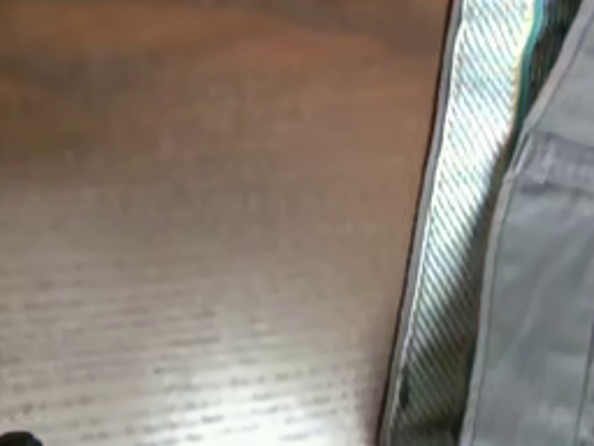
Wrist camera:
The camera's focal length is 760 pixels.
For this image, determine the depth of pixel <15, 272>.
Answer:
The depth is 0.179m.
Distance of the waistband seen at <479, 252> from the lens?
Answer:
0.203m, roughly.
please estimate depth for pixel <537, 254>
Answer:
Its depth is about 0.205m.
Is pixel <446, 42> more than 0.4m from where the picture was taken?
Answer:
No
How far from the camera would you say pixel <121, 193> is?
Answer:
0.181m or so.
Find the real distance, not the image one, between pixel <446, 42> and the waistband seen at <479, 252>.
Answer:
My estimate is 0.057m.
